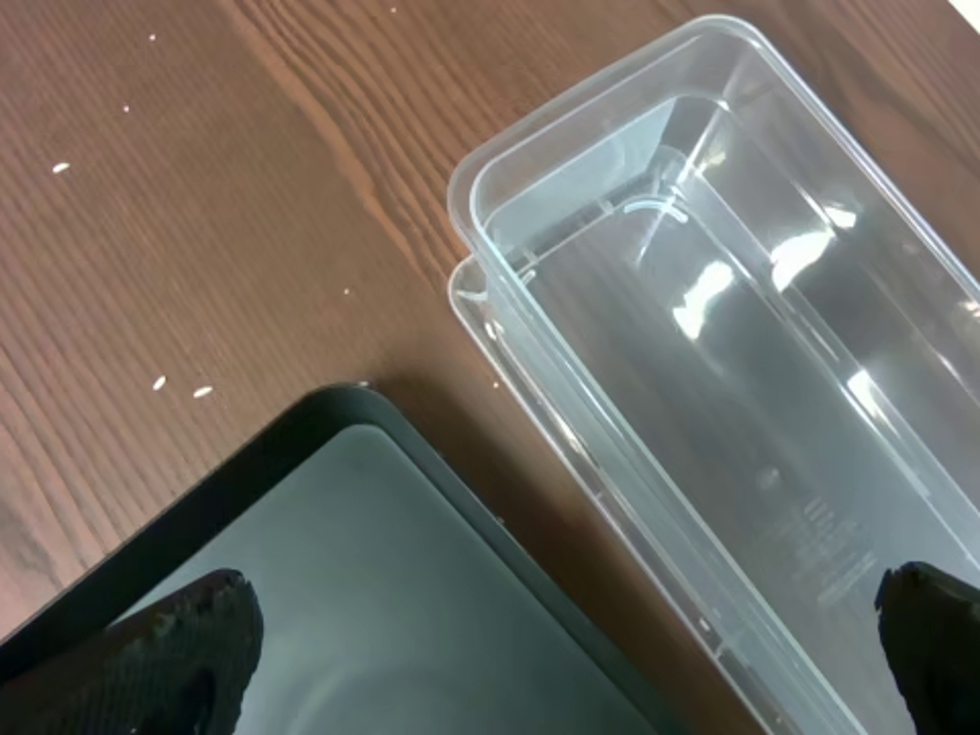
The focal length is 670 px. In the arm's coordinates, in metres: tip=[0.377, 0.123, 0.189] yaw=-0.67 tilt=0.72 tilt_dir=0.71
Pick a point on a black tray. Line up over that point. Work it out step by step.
Black tray: pixel (125, 580)
Spot straight below the gripper: (487, 557)
Error right in the picture ≈ -0.139 m
Error up in the picture ≈ -0.009 m
Picture right, in the arm's axes = (cos(yaw), sin(yaw)) = (cos(-0.67), sin(-0.67)) = (0.784, -0.621)
Picture up, in the arm's axes = (-sin(yaw), cos(yaw)) = (0.621, 0.784)
Move = error right · picture right + error up · picture up = -0.139 · (0.784, -0.621) + (-0.009) · (0.621, 0.784) = (-0.115, 0.079) m
Goal = tip + move = (0.377, 0.123) + (-0.115, 0.079) = (0.262, 0.202) m
Distance to move = √((-0.115)² + 0.079²) = 0.140 m
Lined up already (within 0.02 m)? 0.140 ≥ 0.02, so no
